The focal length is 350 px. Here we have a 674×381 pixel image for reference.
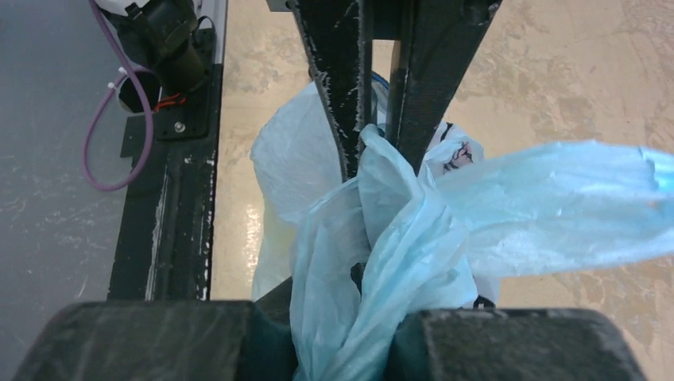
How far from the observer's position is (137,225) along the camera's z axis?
1.344 feet

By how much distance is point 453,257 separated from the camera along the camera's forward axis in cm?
8.2

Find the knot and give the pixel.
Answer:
(393, 215)

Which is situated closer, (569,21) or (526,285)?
(526,285)

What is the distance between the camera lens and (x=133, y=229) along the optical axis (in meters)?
0.41

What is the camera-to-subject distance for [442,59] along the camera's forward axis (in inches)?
3.16

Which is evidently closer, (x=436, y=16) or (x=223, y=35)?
(x=436, y=16)

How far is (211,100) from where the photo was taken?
481 mm

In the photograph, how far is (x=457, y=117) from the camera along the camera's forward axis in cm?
44.7

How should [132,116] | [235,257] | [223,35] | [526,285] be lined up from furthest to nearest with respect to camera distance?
1. [223,35]
2. [132,116]
3. [235,257]
4. [526,285]

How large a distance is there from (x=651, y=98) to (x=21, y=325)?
795mm

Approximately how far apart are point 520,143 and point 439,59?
0.40 m

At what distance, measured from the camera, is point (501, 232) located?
109 millimetres

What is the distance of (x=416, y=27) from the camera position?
0.08 meters

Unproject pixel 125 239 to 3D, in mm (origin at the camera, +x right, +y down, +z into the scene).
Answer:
(-258, 52, 404)

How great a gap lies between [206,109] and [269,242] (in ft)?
0.70

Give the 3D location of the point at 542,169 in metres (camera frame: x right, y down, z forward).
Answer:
(0.062, -0.008, 0.107)

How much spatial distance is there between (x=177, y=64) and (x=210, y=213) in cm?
19.7
